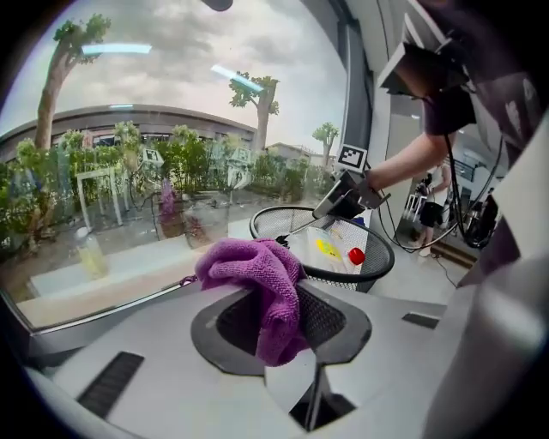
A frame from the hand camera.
> Find a purple cloth and give the pixel.
<257, 274>
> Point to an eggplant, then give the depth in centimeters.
not in the image
> How far would I have to move to get from point <338, 209> to point <236, 283> in a straight line (centimeters)? Digits only.
27
